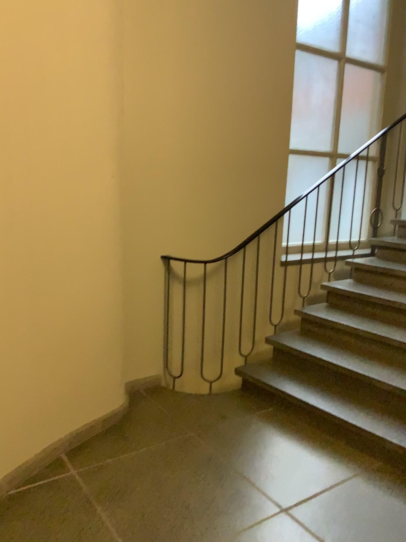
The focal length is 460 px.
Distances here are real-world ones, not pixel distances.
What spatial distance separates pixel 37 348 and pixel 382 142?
388cm

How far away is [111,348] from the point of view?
266 cm

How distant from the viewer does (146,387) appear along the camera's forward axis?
3.13 meters

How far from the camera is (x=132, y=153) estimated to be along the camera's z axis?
279cm

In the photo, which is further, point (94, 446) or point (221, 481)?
point (94, 446)

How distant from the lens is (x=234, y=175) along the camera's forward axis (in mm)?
3353

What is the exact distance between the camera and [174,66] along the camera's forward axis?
2915 mm

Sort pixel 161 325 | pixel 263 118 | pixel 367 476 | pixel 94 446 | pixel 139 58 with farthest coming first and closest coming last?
pixel 263 118 > pixel 161 325 > pixel 139 58 > pixel 94 446 > pixel 367 476

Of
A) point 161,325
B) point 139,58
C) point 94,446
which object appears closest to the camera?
point 94,446

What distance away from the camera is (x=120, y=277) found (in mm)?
2633

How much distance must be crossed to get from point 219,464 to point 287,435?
1.59 feet

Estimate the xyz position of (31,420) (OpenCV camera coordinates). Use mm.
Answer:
(-812, 705, 2193)

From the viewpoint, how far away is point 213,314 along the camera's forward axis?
3454 mm

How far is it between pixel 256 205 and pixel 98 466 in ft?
6.96

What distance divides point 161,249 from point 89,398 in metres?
1.06

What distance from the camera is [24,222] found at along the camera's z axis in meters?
2.02

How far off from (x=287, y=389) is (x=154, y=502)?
44.8 inches

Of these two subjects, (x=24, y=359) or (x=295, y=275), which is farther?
(x=295, y=275)

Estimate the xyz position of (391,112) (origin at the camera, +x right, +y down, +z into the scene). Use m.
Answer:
(1.88, -1.59, 4.60)

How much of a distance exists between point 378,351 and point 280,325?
892 millimetres

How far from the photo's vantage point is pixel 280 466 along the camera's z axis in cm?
234

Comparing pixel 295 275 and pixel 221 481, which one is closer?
pixel 221 481

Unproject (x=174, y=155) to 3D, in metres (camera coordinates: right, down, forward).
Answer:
(-0.19, -0.76, 3.02)
